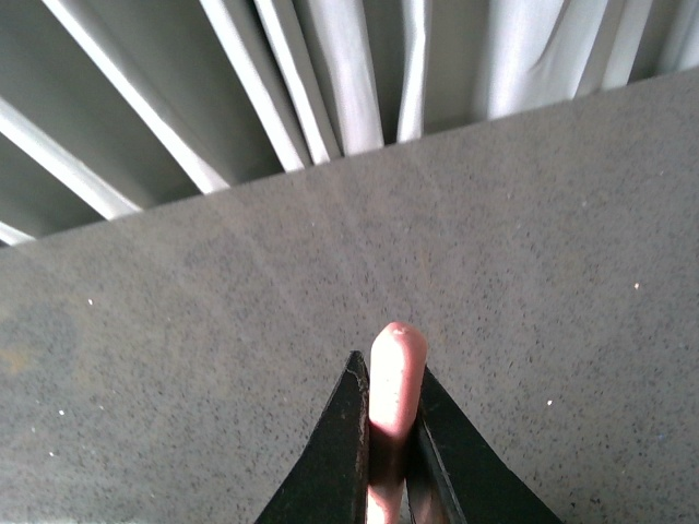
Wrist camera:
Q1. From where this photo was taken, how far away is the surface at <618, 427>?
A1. 0.27 metres

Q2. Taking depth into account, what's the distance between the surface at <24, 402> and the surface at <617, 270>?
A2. 0.52 metres

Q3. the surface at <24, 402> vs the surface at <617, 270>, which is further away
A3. The surface at <24, 402>

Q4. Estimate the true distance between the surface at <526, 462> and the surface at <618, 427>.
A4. 0.06 metres

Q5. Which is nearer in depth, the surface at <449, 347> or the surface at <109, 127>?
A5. The surface at <449, 347>

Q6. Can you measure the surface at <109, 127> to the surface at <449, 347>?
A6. 0.40 metres

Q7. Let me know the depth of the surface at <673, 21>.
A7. 0.40 metres

